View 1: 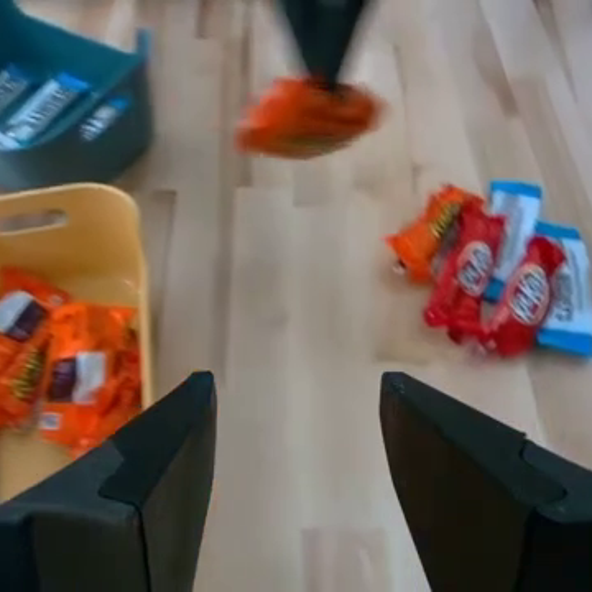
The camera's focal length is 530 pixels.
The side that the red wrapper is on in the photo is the right.
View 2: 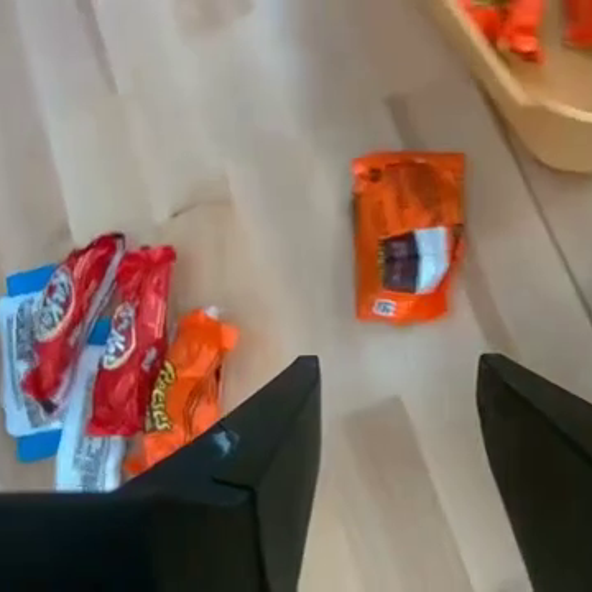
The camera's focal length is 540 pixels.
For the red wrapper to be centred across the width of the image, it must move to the right.
